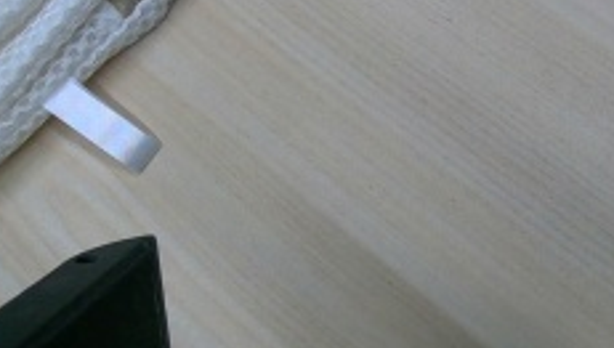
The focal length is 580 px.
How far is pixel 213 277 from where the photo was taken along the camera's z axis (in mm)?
157

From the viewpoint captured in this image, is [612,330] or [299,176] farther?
[299,176]

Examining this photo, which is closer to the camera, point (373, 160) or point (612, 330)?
point (612, 330)

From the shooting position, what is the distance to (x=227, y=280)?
0.511 feet

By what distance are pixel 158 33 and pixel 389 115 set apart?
0.074 metres

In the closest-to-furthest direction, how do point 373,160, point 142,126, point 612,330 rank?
point 612,330
point 373,160
point 142,126

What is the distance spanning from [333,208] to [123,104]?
0.228 ft

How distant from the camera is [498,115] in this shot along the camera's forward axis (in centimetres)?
14.8

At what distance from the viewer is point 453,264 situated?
0.141 metres

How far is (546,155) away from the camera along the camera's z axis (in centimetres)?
14.2

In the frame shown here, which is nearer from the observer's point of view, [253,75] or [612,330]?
[612,330]

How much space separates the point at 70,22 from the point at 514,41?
12.1 cm

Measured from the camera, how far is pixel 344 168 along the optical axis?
15.5cm

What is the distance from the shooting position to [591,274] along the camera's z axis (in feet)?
0.431

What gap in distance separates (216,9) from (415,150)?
7.3 centimetres

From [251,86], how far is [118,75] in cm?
4.0

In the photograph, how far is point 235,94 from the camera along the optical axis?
16.9cm

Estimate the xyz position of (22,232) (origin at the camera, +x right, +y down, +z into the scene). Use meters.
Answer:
(-0.079, 0.017, 0.176)

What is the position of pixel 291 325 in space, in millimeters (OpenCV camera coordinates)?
(-4, 39, 148)

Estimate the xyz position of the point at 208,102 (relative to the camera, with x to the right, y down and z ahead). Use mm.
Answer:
(-27, -20, 171)

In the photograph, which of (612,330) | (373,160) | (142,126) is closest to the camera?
(612,330)

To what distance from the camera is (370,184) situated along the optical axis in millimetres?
152
